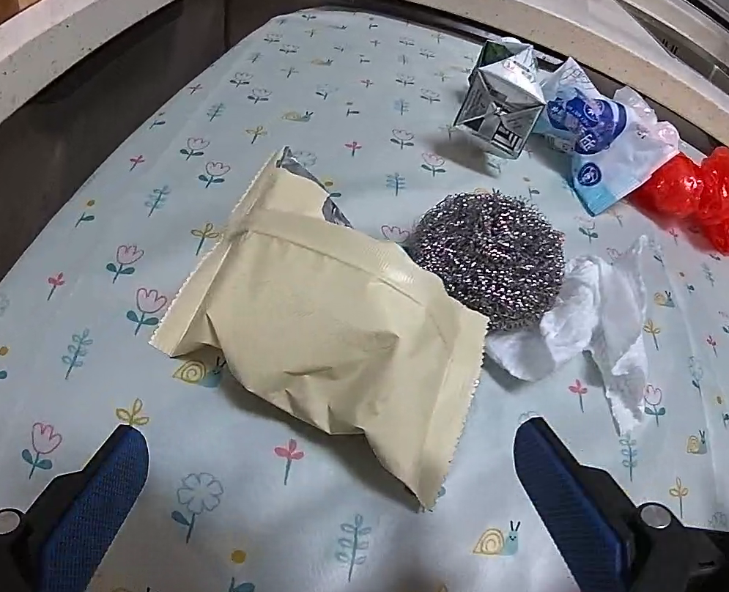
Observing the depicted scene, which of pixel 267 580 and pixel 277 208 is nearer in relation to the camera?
pixel 267 580

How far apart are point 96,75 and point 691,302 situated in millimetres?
462

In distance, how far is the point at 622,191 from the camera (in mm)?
271

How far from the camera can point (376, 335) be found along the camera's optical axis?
5.46 inches

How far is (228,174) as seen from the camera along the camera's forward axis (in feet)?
0.797

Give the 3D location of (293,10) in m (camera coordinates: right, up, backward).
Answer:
(-0.075, 0.325, -0.435)

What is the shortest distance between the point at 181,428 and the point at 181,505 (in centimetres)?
3.0

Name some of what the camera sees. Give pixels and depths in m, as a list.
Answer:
- steel scouring ball (487, 256): 0.188 m
- cream pouch (326, 344): 0.142 m

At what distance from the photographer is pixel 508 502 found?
16.0 centimetres

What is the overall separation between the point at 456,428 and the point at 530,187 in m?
0.190

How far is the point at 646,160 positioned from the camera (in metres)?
0.265

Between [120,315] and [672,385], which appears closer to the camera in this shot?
[120,315]

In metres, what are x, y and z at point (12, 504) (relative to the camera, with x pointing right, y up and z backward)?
(-0.132, -0.081, -0.119)

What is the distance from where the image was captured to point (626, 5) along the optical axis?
695mm

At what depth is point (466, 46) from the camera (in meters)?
0.422

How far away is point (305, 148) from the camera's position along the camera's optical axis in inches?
10.54

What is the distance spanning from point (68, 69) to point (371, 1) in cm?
32.3
